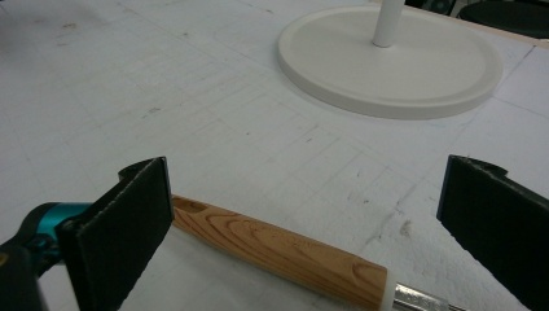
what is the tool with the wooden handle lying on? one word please table
What depth does the camera see the handle at (279,249) at? (Unit: millimetres) Number only. 125
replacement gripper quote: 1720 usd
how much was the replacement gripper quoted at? 1720 usd
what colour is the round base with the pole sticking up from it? white or off-white
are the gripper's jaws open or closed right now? they're open
